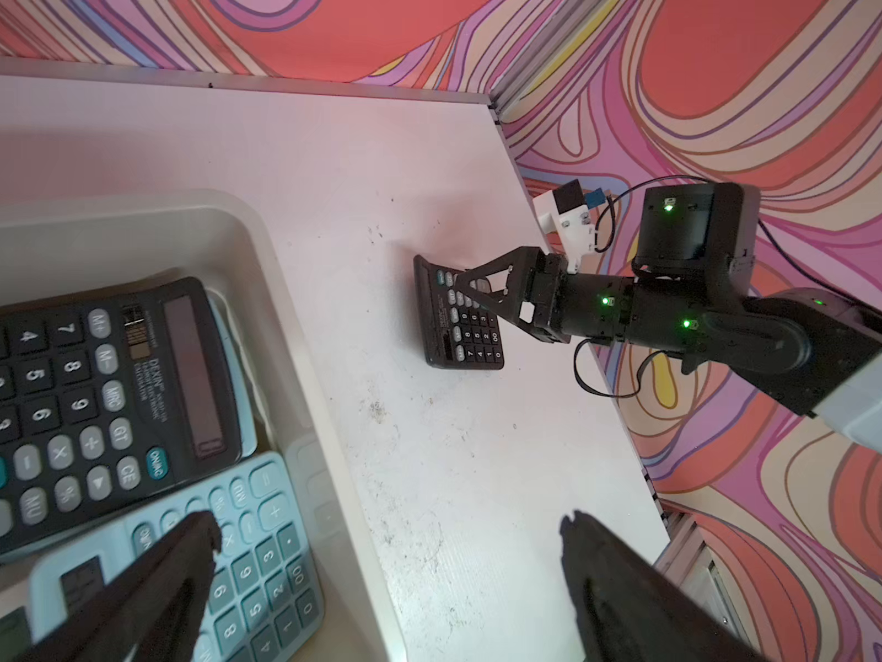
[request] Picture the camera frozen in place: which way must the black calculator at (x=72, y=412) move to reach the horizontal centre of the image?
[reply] right
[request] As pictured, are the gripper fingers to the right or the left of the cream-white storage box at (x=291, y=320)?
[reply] right
